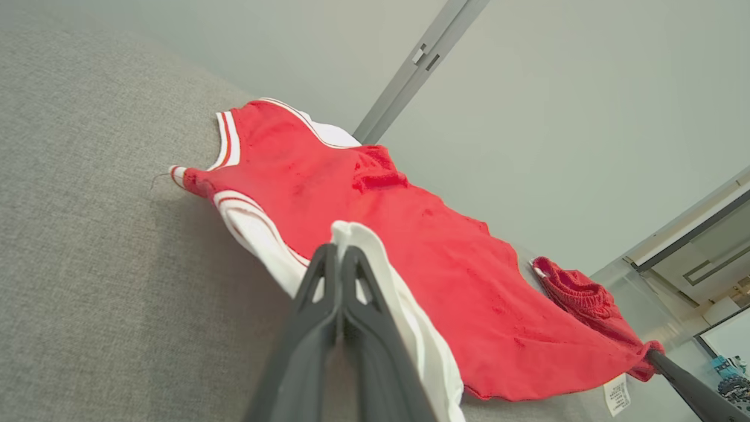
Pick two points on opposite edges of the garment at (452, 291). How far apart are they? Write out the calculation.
Real span ≈ 37.3 cm
Edge pixels: (220, 122), (585, 389)
Apparent span = sqrt((585 - 220)^2 + (389 - 122)^2) = 452 px
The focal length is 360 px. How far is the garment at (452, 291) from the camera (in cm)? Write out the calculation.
Depth = focal length * real span / apparent span = 360 * 37.3 / 452 = 29.7 cm
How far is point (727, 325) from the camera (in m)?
2.78
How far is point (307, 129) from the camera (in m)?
0.35
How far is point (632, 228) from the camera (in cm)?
103.5
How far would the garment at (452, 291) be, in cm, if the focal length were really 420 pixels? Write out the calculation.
Depth = focal length * real span / apparent span = 420 * 37.3 / 452 = 34.7 cm
